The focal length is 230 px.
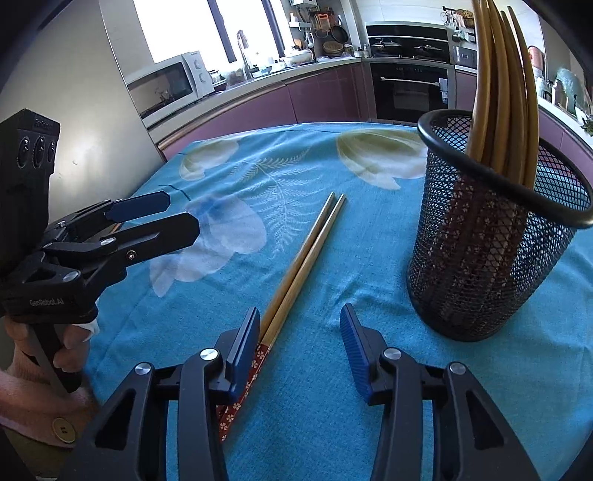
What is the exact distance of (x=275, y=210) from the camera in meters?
0.208

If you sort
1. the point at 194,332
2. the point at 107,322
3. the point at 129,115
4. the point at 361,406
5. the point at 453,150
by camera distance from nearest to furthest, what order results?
the point at 453,150, the point at 361,406, the point at 194,332, the point at 107,322, the point at 129,115

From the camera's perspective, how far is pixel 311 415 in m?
0.095

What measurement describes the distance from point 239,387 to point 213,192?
0.244m

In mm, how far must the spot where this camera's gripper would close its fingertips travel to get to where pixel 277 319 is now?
14

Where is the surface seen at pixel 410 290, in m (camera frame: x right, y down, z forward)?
(0.068, 0.021, 0.125)

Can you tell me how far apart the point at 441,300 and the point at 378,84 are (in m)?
2.381

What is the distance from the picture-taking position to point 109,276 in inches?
2.82

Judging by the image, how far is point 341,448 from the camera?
8.0 centimetres

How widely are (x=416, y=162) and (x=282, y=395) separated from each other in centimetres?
24.7

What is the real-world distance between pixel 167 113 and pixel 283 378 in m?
0.952

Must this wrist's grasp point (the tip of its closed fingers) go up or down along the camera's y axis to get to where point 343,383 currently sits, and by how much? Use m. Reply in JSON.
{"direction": "down", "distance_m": 0.030}

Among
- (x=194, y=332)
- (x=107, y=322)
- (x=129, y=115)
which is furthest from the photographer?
(x=129, y=115)

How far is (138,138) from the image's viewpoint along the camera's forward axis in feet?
1.247

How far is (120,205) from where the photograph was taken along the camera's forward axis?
0.465 ft

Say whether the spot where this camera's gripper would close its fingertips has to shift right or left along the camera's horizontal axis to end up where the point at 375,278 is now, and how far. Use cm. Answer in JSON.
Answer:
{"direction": "right", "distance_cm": 4.8}

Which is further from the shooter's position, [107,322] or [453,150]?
[107,322]

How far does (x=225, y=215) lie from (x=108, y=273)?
160 mm

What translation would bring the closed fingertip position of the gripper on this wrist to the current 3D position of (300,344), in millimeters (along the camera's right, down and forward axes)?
(0, 14, -6)

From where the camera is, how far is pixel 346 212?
7.30 inches

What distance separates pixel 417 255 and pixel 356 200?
89mm

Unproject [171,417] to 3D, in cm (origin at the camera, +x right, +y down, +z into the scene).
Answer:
(-8.1, 10.3, 10.0)

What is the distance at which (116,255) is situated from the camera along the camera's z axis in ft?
0.243

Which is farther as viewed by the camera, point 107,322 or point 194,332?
point 107,322

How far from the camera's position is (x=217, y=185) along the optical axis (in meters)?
0.271

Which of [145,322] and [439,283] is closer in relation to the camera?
[439,283]

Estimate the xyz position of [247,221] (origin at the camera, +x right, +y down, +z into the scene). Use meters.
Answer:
(-0.047, -0.033, 0.209)
